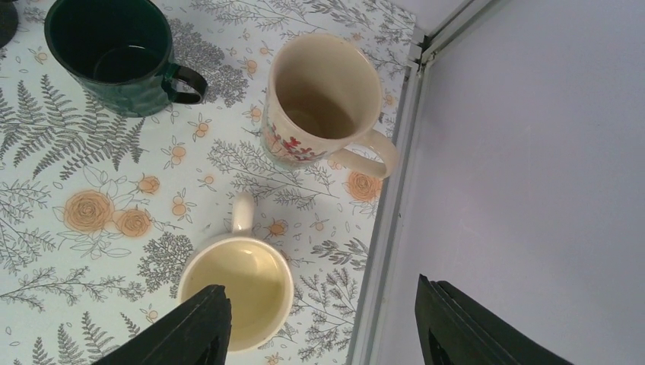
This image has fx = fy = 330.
### Homework: in the wrist camera image, how far above or below the gripper axis is the dark mug handle, in centimeters? Just the number. Use signs: + is down.
-3.7

### Estimate how far from the lens the dark mug handle is. (Unit: centimeters) Just the number.
28.7

### In which direction and by how much should the end effector translate sideways to align with the dark mug handle, in centimeters? Just the number. Positive means right.
-13.2

